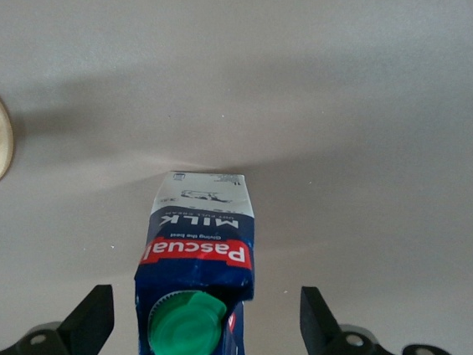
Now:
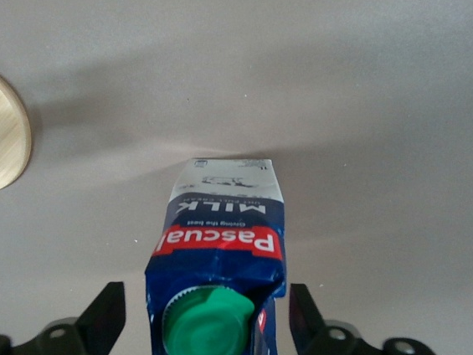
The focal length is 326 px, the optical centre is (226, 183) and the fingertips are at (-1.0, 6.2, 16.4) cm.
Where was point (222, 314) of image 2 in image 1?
[200, 315]
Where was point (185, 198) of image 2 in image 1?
[167, 212]
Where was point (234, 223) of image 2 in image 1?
[211, 236]
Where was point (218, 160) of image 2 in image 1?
[195, 173]
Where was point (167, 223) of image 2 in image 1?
[151, 234]
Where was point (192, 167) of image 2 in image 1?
[171, 180]
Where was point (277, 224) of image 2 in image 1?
[248, 238]
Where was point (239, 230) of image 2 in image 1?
[216, 243]
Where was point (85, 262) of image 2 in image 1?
[62, 266]
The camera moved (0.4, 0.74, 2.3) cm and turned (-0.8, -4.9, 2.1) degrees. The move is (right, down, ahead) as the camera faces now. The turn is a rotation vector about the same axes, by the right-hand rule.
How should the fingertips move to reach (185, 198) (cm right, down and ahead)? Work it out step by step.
Same point in image 1: (167, 212)
Lens distortion: small, but the parallax is too slight for a reliable depth
Depth by eye ~ 18.5 cm
Right of the camera = (x - centre x) * depth / focal length = (185 - 226) * 18.5 / 326 = -2.3 cm
Down from the camera = (y - centre y) * depth / focal length = (198 - 183) * 18.5 / 326 = 0.9 cm
From the fingertips = (right, down, depth) - fingertips = (-2.3, 0.9, 18.5) - (-1.0, 6.2, 16.4) = (-1.3, -5.3, 2.1) cm
Between the fingers? no
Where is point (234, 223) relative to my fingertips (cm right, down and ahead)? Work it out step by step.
Same point in image 1: (211, 236)
Lens distortion: small
With the camera's turn undone = (211, 236) rotated by (0.8, 4.9, -2.1) degrees = (241, 231)
Parallax in y = 231 - 223 = 8 px, too small to triangulate
Depth by eye ~ 15.2 cm
Right of the camera = (x - centre x) * depth / focal length = (234 - 226) * 15.2 / 326 = 0.4 cm
Down from the camera = (y - centre y) * depth / focal length = (223 - 183) * 15.2 / 326 = 1.9 cm
From the fingertips = (right, down, depth) - fingertips = (0.4, 1.9, 15.2) - (-1.0, 6.2, 16.4) = (1.4, -4.3, -1.2) cm
Between the fingers? no
